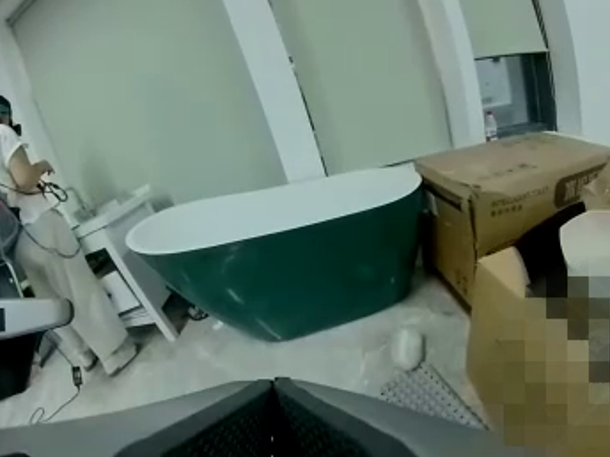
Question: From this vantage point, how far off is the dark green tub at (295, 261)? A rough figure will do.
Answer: around 0.92 metres

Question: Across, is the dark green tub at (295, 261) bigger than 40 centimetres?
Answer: yes

